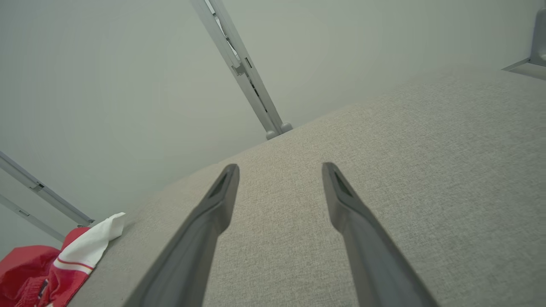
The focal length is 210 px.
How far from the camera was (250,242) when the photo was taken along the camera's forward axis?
24.7 centimetres

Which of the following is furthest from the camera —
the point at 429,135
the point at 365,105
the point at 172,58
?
the point at 172,58

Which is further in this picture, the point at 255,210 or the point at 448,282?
the point at 255,210

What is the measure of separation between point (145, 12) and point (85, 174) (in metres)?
0.700

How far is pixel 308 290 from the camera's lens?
183mm

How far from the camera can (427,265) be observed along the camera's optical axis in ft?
0.520

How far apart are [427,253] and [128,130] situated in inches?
35.73

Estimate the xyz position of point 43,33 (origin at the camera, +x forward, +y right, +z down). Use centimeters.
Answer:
(58.4, -69.2, -36.2)

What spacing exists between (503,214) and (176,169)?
0.916 meters

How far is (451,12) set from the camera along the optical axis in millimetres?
618

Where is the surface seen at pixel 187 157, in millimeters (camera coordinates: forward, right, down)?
(840, -343, 20)

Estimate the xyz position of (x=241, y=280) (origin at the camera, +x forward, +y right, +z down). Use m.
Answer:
(0.216, -0.033, 0.133)

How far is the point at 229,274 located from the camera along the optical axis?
0.227 m

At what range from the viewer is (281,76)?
702 millimetres

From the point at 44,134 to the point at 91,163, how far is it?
0.190 meters

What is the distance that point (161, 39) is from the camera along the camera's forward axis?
621 mm

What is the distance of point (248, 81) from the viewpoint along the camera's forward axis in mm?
701

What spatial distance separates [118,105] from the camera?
717mm

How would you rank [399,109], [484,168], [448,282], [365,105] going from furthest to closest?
1. [365,105]
2. [399,109]
3. [484,168]
4. [448,282]

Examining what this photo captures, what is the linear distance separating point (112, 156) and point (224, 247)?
809mm

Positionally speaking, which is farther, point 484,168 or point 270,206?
point 270,206

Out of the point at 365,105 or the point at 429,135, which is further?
the point at 365,105

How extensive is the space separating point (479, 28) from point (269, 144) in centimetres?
81.3
